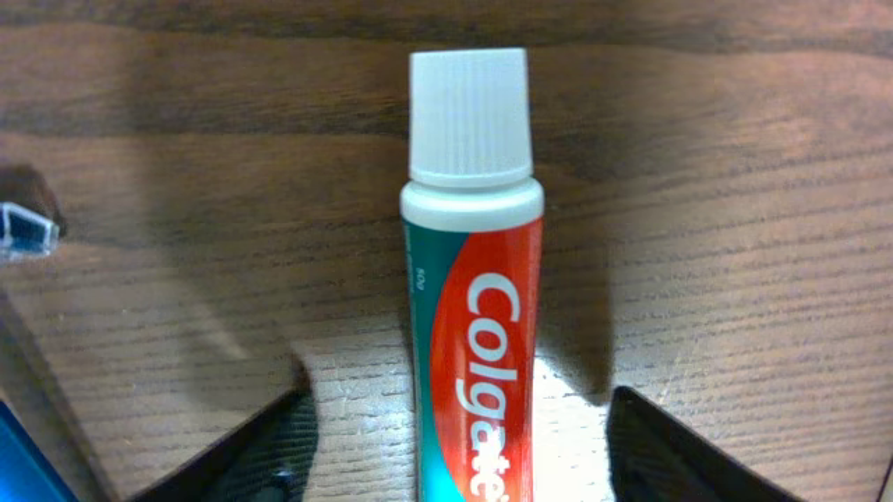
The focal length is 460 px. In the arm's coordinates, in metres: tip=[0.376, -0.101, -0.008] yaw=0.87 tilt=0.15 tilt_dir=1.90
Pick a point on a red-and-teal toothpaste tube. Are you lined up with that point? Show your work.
Red-and-teal toothpaste tube: at (472, 194)
Going straight down, the gripper lands at: (445, 411)
Gap right in the picture ~ 0.002 m
Gap up in the picture ~ 0.050 m
Picture right, in the arm's axes = (cos(yaw), sin(yaw)) = (cos(0.87), sin(0.87)) = (0.645, 0.764)
Picture up, in the arm's axes = (-sin(yaw), cos(yaw)) = (-0.764, 0.645)
Move = gap right * picture right + gap up * picture up = 0.002 * (0.645, 0.764) + 0.050 * (-0.764, 0.645) = (-0.037, 0.034) m
Goal = tip + move = (0.376, -0.101) + (-0.037, 0.034) = (0.339, -0.067) m
Length of the move = sqrt((-0.037)**2 + 0.034**2) = 0.050 m
Lined up (within 0.02 m)? 0.050 >= 0.02, so no
